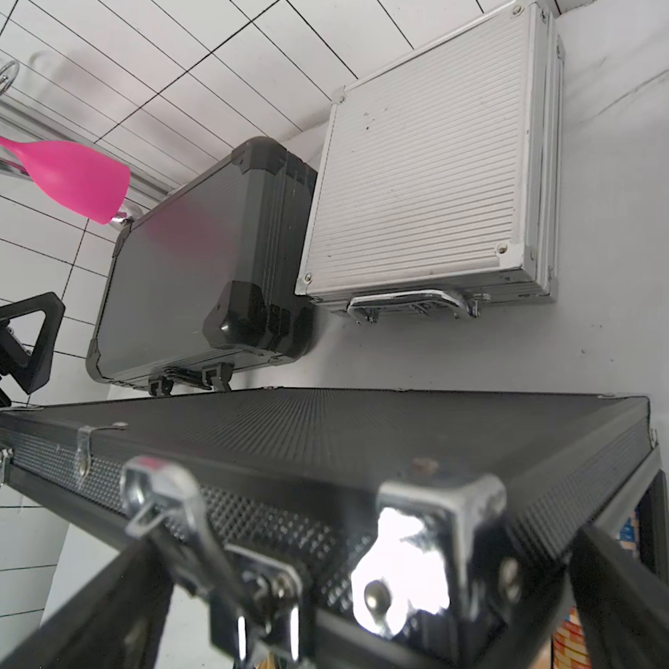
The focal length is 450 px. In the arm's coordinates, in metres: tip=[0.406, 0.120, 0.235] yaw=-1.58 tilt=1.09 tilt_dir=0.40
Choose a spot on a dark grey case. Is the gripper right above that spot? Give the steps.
Dark grey case: pixel (190, 275)
Where the gripper would land: (375, 555)
Gap right in the image ≈ -0.331 m
Gap up in the image ≈ 0.239 m
Image right, in the arm's axes = (cos(yaw), sin(yaw)) = (cos(-1.58), sin(-1.58)) = (-0.009, -1.000)
Image up, in the arm's axes = (-sin(yaw), cos(yaw)) = (1.000, -0.009)
Move = gap right · image right + gap up · image up = -0.331 · (-0.009, -1.000) + 0.239 · (1.000, -0.009) = (0.242, 0.329) m
New position = tip + move = (0.406, 0.120) + (0.242, 0.329) = (0.648, 0.449) m
Length of the move = √(0.242² + 0.329²) = 0.408 m
Lined up (within 0.02 m)? 0.408 ≥ 0.02, so no
